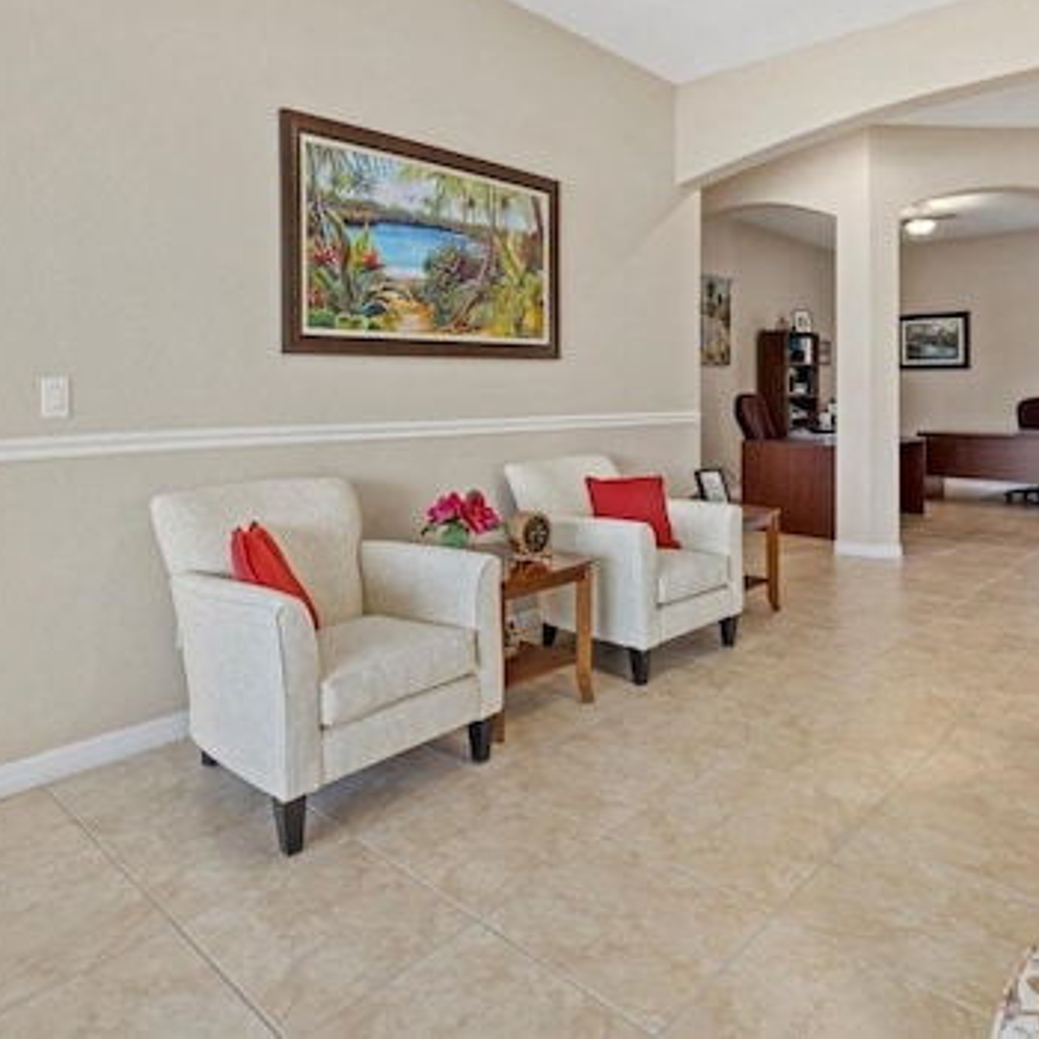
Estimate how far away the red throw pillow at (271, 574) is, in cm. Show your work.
Opposite edges: (250, 522), (316, 630)
Physical size ≈ 36.0 cm
Size in the image = √((316 - 250)² + (630 - 522)²) = 127 px
Focal length ≈ 820 px
Depth = focal length · physical size / size in the image = 820 · 36.0 / 127 = 232.4 cm
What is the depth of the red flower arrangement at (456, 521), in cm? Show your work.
Opposite edges: (425, 521), (501, 521)
Physical size ≈ 27.7 cm
Size in the image = 501 - 425 = 76 px
Depth = focal length · physical size / size in the image = 820 · 27.7 / 76 = 298.9 cm
